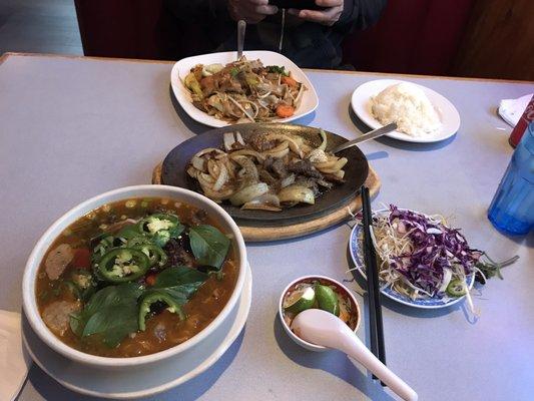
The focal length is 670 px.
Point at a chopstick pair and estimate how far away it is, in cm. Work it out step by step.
Position in the image: (373, 284)
Opposite edges: (363, 185), (383, 384)
Apparent span = √((383 - 363)² + (384 - 185)²) = 200 px
Actual span ≈ 20.8 cm
Distance = focal length · actual span / apparent span = 670 · 20.8 / 200 = 69.7 cm
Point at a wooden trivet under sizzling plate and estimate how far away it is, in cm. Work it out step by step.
Position in the image: (303, 226)
Opposite edges: (152, 181), (377, 193)
Apparent span = √((377 - 152)² + (193 - 181)²) = 225 px
Actual span ≈ 26.6 cm
Distance = focal length · actual span / apparent span = 670 · 26.6 / 225 = 79.2 cm
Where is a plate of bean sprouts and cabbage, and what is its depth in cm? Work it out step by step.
Position in the image: (423, 259)
Opposite edges: (351, 233), (501, 277)
Apparent span = √((501 - 351)² + (277 - 233)²) = 156 px
Actual span ≈ 17.5 cm
Distance = focal length · actual span / apparent span = 670 · 17.5 / 156 = 75.2 cm
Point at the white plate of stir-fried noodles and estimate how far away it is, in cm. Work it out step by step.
Position in the image: (242, 88)
Opposite edges: (171, 84), (316, 93)
Apparent span = √((316 - 171)² + (93 - 84)²) = 145 px
Actual span ≈ 22.5 cm
Distance = focal length · actual span / apparent span = 670 · 22.5 / 145 = 104.0 cm
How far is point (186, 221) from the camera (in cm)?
70.6
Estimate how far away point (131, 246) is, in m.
0.658
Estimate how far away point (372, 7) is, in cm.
133.7
